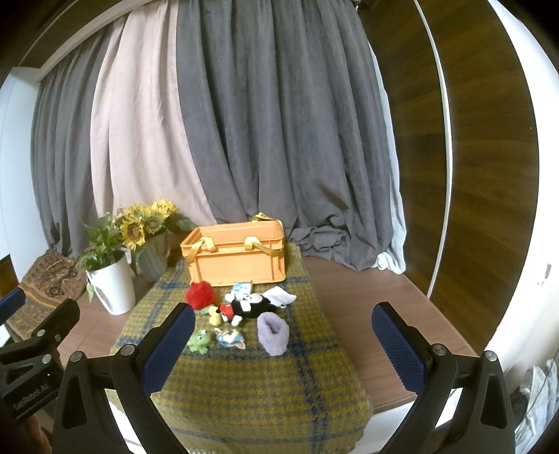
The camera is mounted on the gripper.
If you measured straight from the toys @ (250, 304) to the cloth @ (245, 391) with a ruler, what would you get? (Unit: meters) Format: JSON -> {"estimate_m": 0.203}
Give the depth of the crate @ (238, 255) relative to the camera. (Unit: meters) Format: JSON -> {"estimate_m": 0.586}
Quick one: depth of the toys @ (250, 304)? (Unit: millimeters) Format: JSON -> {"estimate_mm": 462}
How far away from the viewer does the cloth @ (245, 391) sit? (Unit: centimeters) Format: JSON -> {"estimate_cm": 29.3}
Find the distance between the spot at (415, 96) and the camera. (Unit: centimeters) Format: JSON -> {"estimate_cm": 40.9}
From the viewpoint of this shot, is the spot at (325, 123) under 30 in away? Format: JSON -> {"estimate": true}
